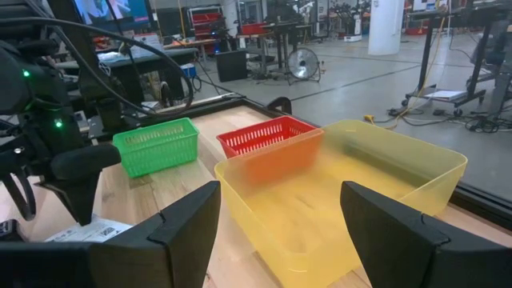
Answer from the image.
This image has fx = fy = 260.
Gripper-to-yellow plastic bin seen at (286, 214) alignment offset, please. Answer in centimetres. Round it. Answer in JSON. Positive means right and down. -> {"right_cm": 3, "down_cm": 15}
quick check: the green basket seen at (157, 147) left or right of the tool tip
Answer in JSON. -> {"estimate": "left"}
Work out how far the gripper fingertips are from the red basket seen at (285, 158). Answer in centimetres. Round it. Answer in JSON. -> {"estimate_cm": 29}
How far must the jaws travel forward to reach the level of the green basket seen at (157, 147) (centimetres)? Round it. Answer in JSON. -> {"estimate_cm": 34}
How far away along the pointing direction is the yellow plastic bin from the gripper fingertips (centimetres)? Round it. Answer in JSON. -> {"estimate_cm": 19}
